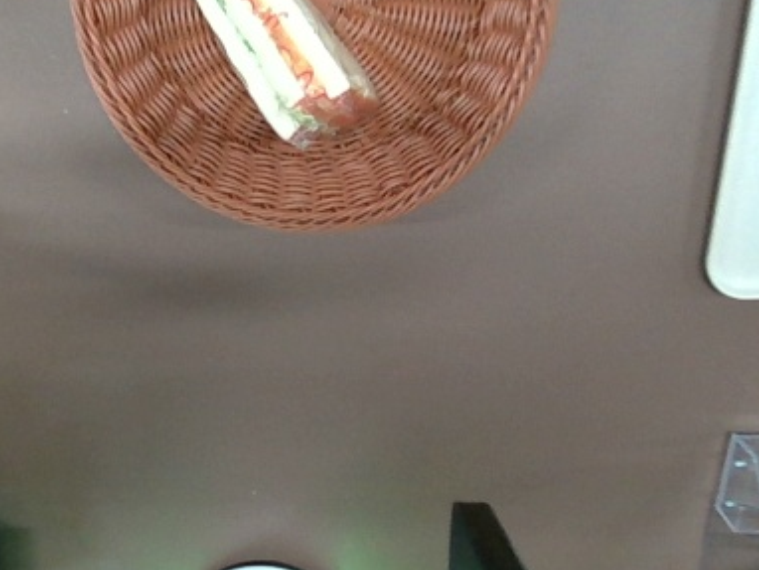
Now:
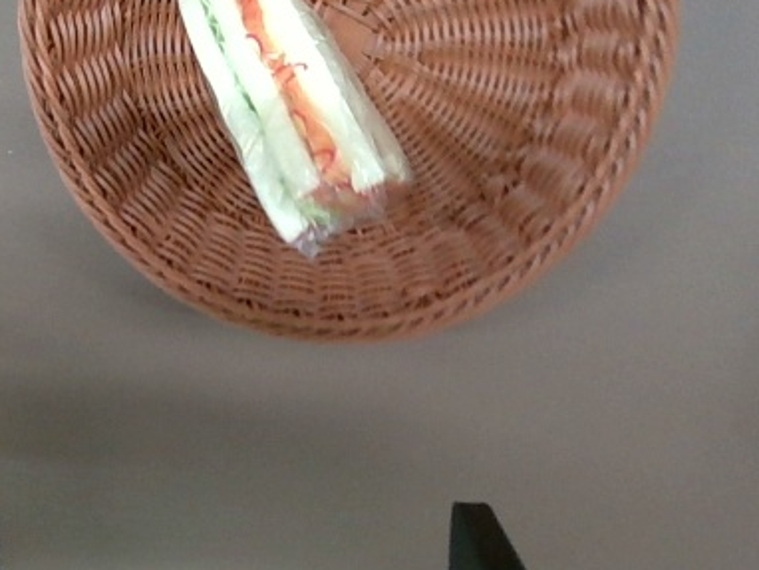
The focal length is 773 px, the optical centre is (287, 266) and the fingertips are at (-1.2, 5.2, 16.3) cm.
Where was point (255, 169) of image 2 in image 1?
[256, 92]
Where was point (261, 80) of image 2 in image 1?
[255, 28]
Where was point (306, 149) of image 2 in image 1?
[292, 73]
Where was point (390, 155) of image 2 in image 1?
[356, 76]
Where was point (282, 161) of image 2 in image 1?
[276, 83]
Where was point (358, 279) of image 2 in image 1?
[345, 181]
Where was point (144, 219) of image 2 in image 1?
[176, 149]
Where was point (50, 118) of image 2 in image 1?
[100, 76]
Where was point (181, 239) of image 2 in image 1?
[206, 162]
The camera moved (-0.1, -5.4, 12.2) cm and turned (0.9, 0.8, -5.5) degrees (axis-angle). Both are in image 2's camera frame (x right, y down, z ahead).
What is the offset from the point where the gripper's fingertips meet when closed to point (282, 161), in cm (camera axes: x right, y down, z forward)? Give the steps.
Same point in image 1: (276, 83)
Lens distortion: small
With the camera's turn undone = (276, 83) rotated by (-0.9, -0.8, 5.5) degrees = (282, 95)
Disparity in y = 95 - 161 = -66 px
Pixels from centre = 95 - 266 = -171 px
Depth = (focal length * move down - pixels from centre * move ahead) / disparity = (773 * (-5.4) - (-171) * 12.2) / (-66) = (-4174.2 - (-2086.2)) / (-66) = -2088 / (-66) = 31.6 cm
Right of the camera = (x - centre x) * depth / focal length = (282 - 287) * 31.6 / 773 = -0.2 cm
Down from the camera = (y - centre y) * depth / focal length = (161 - 266) * 31.6 / 773 = -4.3 cm
Offset = (right, down, depth) - fingertips = (-0.2, -4.3, 31.6) - (-1.2, 5.2, 16.3) = (1.0, -9.5, 15.3) cm
Between the fingers? no
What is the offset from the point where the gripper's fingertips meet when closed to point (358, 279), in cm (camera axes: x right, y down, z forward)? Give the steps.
Same point in image 1: (345, 181)
Lens distortion: small
With the camera's turn undone = (345, 181) rotated by (-0.9, -0.8, 5.5) degrees = (341, 199)
Disparity in y = 199 - 279 = -80 px
Pixels from centre = 199 - 266 = -67 px
Depth = (focal length * move down - pixels from centre * move ahead) / disparity = (773 * (-5.4) - (-67) * 12.2) / (-80) = (-4174.2 - (-817.4)) / (-80) = -3356.8 / (-80) = 42.0 cm
Right of the camera = (x - centre x) * depth / focal length = (358 - 287) * 42.0 / 773 = 3.9 cm
Down from the camera = (y - centre y) * depth / focal length = (279 - 266) * 42.0 / 773 = 0.7 cm
Offset = (right, down, depth) - fingertips = (3.9, 0.7, 42.0) - (-1.2, 5.2, 16.3) = (5.1, -4.5, 25.7) cm
Between the fingers? no
